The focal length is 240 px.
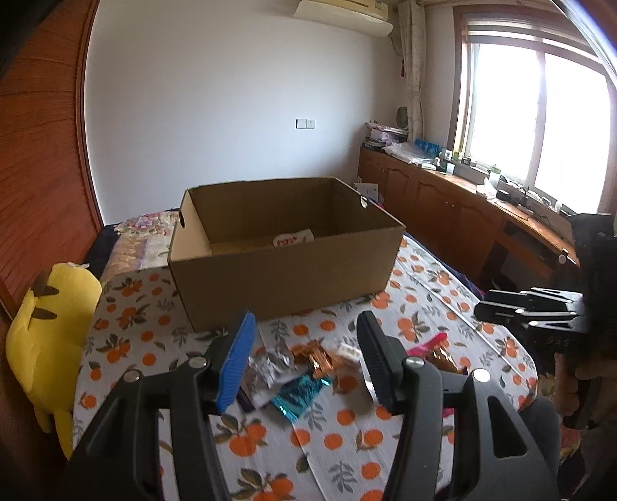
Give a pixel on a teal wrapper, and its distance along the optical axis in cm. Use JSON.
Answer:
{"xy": [299, 397], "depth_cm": 21.7}

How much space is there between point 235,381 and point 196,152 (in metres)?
1.994

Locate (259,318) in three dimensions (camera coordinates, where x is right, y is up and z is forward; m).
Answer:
(-0.063, -0.084, 0.306)

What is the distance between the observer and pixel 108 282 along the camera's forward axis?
1.089ft

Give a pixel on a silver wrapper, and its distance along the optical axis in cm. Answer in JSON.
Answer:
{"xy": [270, 366], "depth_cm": 23.9}

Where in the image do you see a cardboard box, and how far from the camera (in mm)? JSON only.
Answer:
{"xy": [285, 247], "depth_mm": 251}

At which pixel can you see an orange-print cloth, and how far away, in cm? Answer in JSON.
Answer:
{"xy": [420, 278], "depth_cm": 41.5}

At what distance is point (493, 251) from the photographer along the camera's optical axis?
3.620ft

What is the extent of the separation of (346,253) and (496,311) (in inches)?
7.44

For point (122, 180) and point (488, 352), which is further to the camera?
point (122, 180)

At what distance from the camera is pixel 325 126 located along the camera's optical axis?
190.8 cm

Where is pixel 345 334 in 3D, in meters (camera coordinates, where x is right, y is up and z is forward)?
(0.052, -0.106, 0.305)

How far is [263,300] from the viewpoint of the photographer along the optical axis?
11.33 inches

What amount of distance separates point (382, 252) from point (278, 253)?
15.2 cm

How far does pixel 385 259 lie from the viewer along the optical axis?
0.331 m

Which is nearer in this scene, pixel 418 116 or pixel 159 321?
pixel 159 321

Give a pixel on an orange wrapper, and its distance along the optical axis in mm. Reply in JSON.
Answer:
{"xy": [316, 357], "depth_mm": 247}

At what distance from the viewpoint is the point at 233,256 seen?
0.233 m

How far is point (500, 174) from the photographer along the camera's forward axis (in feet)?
3.870

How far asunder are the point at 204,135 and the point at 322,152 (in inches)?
41.79

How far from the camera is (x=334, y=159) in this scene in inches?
83.70

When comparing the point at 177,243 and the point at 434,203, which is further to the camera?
the point at 434,203
